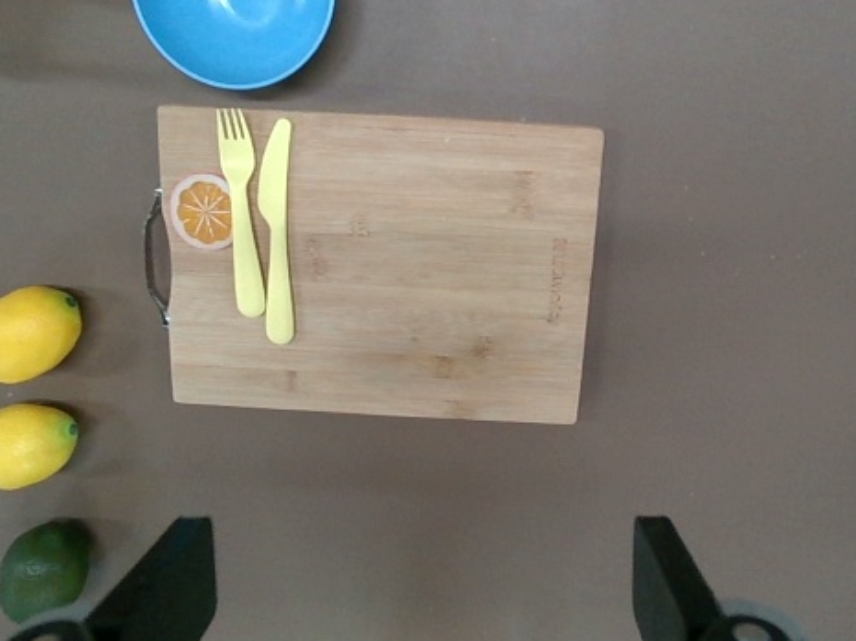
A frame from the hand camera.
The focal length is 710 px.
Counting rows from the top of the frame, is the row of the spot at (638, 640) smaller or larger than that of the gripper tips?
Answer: larger
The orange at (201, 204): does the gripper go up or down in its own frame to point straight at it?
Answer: up
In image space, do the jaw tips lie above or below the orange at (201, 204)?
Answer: below
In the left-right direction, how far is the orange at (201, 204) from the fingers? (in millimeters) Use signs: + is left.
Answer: 192
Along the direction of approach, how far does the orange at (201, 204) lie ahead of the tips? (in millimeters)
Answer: 374
